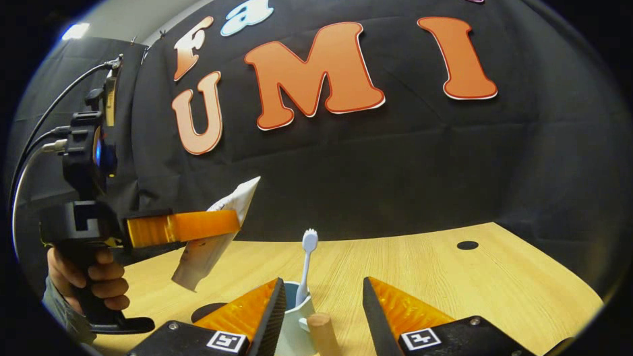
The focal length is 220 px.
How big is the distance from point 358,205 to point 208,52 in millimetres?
828

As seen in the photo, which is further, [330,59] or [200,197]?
[200,197]

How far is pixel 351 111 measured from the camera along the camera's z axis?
0.546m

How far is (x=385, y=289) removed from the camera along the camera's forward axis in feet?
0.374

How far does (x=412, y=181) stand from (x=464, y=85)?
345mm

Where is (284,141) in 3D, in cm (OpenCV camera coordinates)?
(-9.5, -12.1, 62.6)

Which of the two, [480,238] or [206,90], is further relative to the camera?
[206,90]

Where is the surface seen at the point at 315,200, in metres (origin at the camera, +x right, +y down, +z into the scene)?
(-0.004, 0.077, 0.645)

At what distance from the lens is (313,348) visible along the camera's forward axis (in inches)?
7.21

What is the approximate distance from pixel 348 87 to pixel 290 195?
1.316ft

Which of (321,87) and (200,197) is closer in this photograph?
(321,87)

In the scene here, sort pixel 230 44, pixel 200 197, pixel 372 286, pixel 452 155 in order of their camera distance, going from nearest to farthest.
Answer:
pixel 372 286
pixel 452 155
pixel 230 44
pixel 200 197

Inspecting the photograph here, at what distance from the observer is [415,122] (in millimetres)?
503

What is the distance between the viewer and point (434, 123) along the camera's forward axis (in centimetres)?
48.7

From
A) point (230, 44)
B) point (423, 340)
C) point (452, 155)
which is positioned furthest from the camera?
point (230, 44)

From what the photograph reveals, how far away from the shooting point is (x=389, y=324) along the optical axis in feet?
0.250

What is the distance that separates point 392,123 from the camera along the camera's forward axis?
0.524 metres

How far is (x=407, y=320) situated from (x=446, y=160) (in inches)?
21.19

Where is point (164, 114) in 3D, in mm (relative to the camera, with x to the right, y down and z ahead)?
(-673, -332, 748)

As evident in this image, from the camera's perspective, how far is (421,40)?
42.1 centimetres

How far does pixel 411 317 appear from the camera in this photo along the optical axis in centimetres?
7.9

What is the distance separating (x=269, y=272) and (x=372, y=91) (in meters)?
0.578

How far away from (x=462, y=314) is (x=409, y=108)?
522 millimetres
